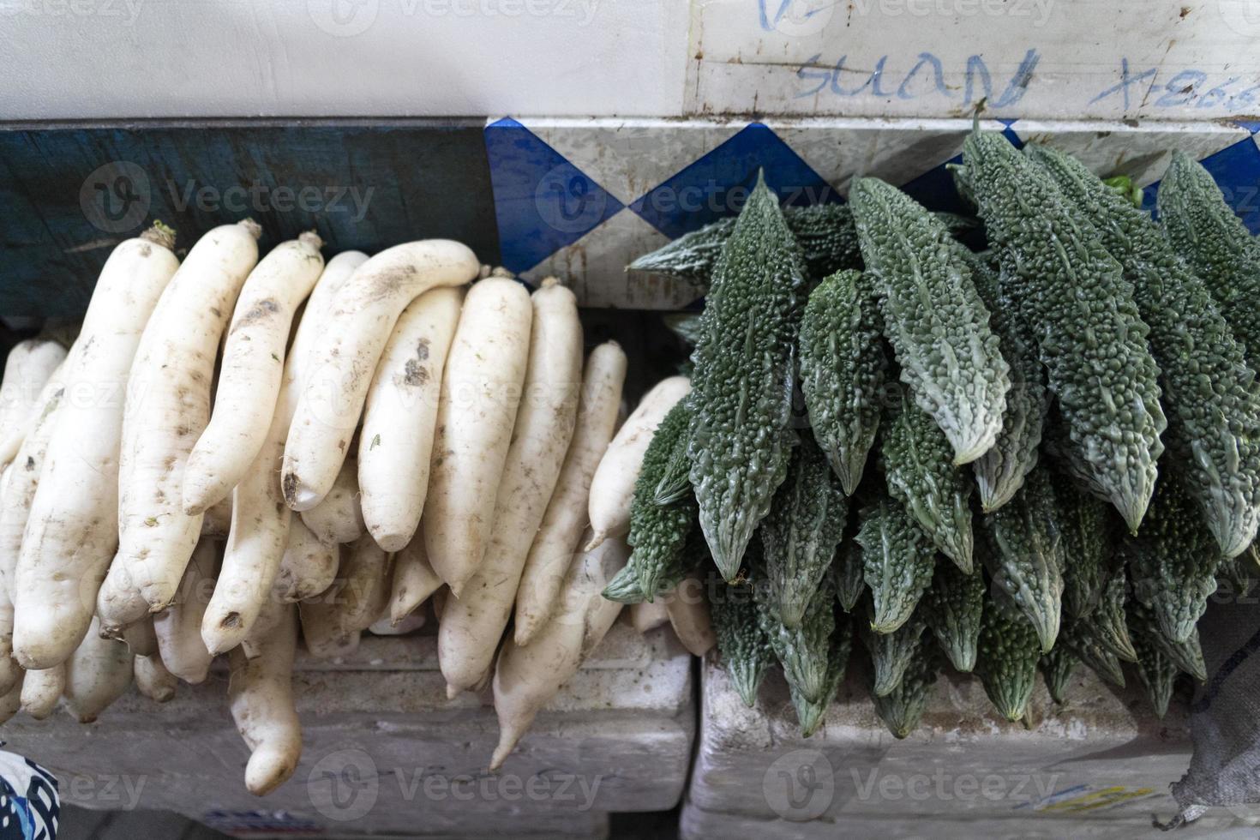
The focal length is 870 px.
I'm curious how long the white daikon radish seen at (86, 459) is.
10.4 inches

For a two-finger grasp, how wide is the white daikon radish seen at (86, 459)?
2.6 inches

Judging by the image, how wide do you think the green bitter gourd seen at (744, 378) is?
2.2 inches

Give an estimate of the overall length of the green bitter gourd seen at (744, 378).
8.9 inches

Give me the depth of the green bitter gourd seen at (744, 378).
19.3 inches

